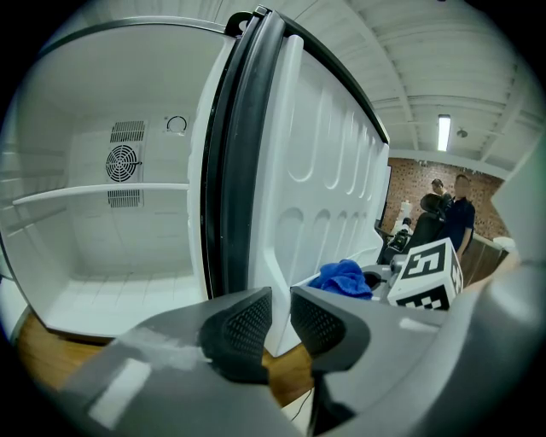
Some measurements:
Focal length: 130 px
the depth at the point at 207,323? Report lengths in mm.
approximately 52 millimeters
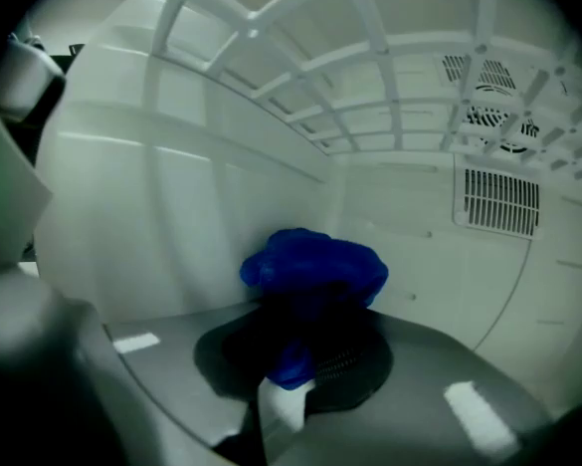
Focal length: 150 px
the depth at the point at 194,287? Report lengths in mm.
approximately 68 millimeters
